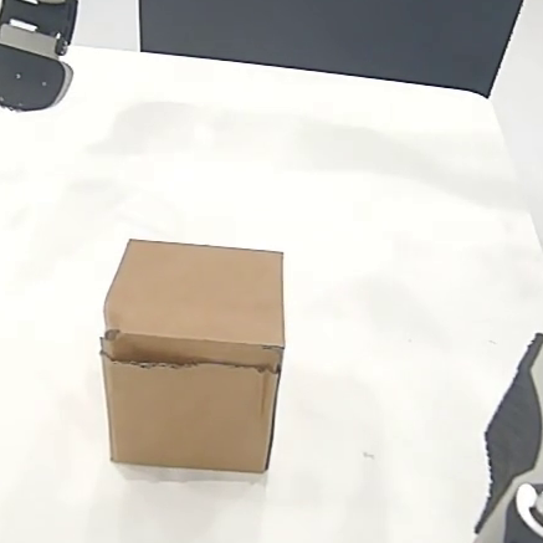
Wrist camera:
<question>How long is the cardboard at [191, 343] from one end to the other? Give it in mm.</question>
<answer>It's about 109 millimetres long.</answer>
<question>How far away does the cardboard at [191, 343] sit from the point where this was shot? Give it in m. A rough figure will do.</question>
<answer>0.24 metres, roughly.</answer>
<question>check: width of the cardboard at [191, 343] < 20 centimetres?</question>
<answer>yes</answer>
